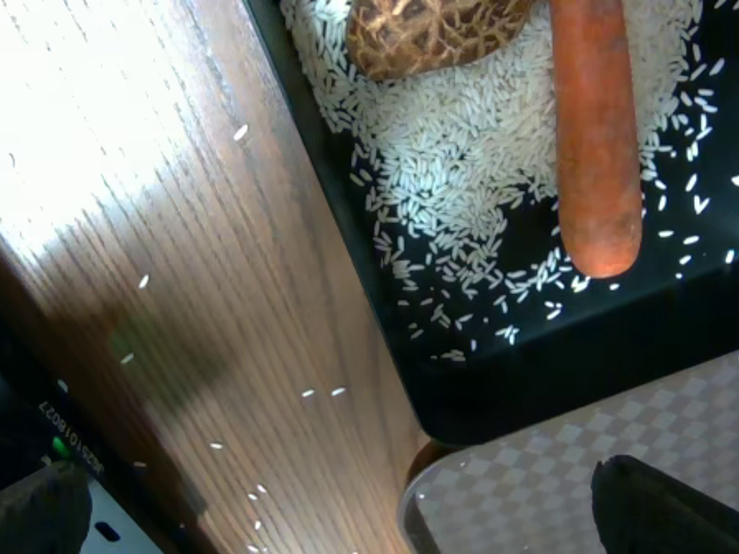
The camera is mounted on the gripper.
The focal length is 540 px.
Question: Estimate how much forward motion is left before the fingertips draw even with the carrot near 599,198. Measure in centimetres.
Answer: 11

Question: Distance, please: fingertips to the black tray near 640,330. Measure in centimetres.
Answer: 20

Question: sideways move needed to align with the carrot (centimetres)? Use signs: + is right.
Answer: 9

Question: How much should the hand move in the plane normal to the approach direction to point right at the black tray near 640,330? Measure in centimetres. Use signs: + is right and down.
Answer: 14, 5

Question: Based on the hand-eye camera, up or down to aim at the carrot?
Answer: up

